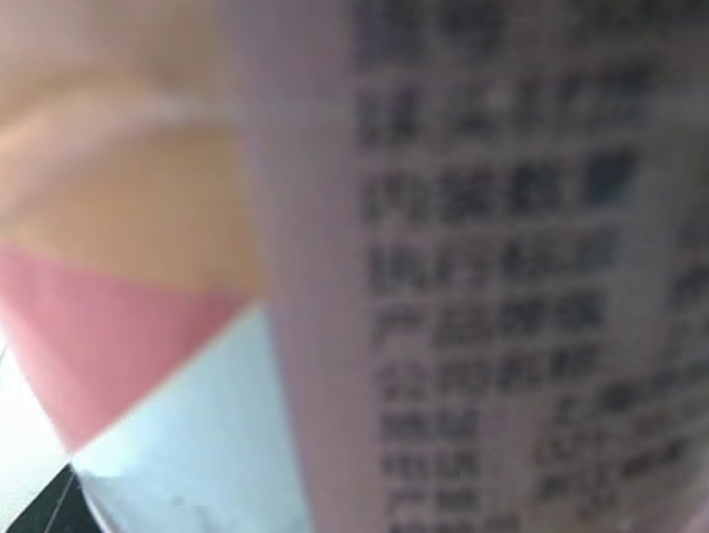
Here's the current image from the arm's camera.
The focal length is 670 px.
Estimate how far from the lens the tube at pixel (485,250) is. Report lengths in cm.
4.7 centimeters
What distance separates the spot at (219,267) from the camera, in cm?
4.8 centimeters
Does the gap between the lens and the spot at (474,230) exceed 2.7 centimeters?
Yes
Say the depth of the spot at (311,459). Report lengths in cm.
5.1 centimeters
Distance of the spot at (311,459) relative to the tube at pixel (485,250), in cm?
2.1 centimeters
Estimate the camera's range to the spot at (165,321). Report lengths in cm.
5.1 centimeters
